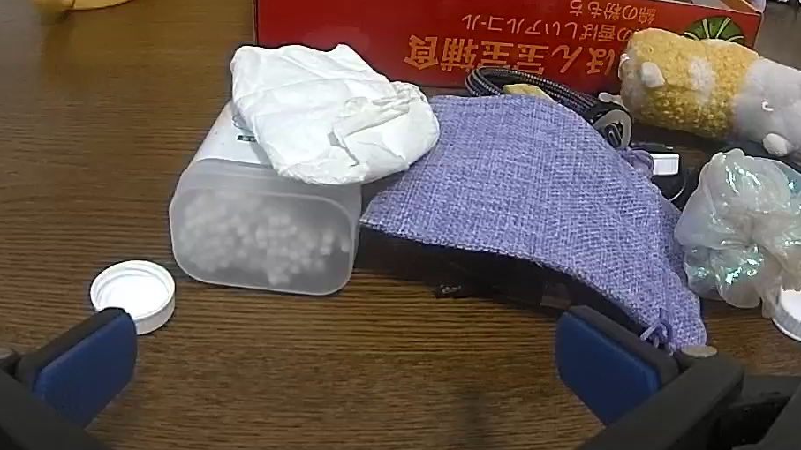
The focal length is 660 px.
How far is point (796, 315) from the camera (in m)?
0.214
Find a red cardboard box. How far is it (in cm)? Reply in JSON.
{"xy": [493, 21], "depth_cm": 35.9}
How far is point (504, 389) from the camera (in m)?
0.198
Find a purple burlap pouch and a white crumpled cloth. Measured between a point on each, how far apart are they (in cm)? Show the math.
Purple burlap pouch: pixel (519, 189), depth ≈ 22.4 cm
White crumpled cloth: pixel (324, 114), depth ≈ 23.7 cm
Offset across the image ≈ 7.3 cm
Depth offset = 23.7 - 22.4 = 1.3 cm
Straight-line distance = sqrt(offset across the image^2 + depth offset^2) = sqrt(7.3^2 + 1.3^2) = 7.4 cm
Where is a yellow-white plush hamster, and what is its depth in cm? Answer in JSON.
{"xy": [731, 87], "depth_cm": 30.9}
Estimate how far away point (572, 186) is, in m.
0.234
